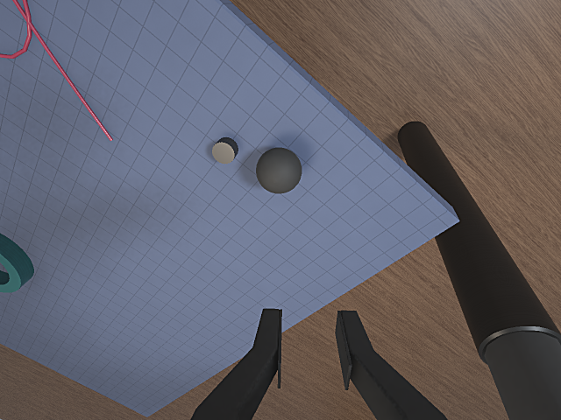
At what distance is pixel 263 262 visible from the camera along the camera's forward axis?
0.391m

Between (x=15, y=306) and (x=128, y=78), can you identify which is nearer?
(x=128, y=78)

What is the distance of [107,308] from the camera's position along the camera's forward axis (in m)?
0.505

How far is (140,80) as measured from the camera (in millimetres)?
290

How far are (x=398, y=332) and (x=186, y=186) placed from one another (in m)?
1.442

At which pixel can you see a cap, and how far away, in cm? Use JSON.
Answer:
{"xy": [225, 150], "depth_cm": 29.9}

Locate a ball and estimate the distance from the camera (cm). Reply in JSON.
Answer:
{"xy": [279, 170], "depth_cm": 27.1}

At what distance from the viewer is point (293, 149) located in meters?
0.301

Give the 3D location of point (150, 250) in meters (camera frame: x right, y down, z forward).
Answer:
(-0.171, 0.054, 0.413)

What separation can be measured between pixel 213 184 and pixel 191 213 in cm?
5.3

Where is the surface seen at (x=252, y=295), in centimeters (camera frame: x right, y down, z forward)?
(-3.9, 11.6, 42.8)

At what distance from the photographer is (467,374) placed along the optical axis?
156.4 centimetres

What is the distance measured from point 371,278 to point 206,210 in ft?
3.647

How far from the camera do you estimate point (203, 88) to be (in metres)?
0.284

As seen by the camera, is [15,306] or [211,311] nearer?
[211,311]

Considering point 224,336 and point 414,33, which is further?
point 414,33

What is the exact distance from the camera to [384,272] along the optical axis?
1296 mm

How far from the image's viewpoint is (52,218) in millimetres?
411

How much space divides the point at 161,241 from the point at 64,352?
418 mm
